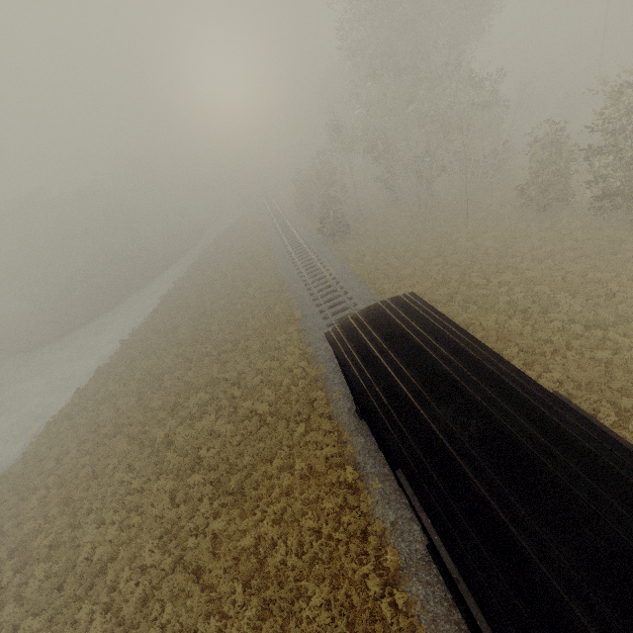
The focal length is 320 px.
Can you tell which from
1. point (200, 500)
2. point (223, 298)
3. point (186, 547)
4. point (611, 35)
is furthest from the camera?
point (611, 35)

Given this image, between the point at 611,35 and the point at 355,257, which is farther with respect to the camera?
the point at 611,35

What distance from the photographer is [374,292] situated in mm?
21734

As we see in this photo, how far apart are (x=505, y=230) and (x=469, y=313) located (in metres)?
9.65

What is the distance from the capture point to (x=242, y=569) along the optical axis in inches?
408

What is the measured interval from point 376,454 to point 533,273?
1379cm

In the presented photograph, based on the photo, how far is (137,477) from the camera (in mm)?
16094

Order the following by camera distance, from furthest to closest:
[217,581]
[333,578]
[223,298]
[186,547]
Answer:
[223,298] → [186,547] → [217,581] → [333,578]

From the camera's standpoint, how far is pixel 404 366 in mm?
8148

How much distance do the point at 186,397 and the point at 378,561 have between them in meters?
14.4

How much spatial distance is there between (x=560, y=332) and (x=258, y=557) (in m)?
14.8

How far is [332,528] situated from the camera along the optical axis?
10938 millimetres

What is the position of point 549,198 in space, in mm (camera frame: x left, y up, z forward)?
(-15915, 8076, 21625)

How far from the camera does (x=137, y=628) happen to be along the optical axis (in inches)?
419

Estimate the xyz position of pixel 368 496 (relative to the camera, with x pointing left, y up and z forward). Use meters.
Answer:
(-1.82, -6.28, 11.07)

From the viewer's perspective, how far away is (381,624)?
8.27 m

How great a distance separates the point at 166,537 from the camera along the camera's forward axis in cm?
1274

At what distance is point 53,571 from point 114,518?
97.5 inches

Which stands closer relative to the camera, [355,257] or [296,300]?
[296,300]

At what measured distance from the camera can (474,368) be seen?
293 inches

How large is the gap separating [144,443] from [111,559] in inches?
224

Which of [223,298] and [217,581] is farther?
[223,298]

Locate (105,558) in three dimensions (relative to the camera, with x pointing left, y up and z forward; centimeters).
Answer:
(851, -974, 1275)
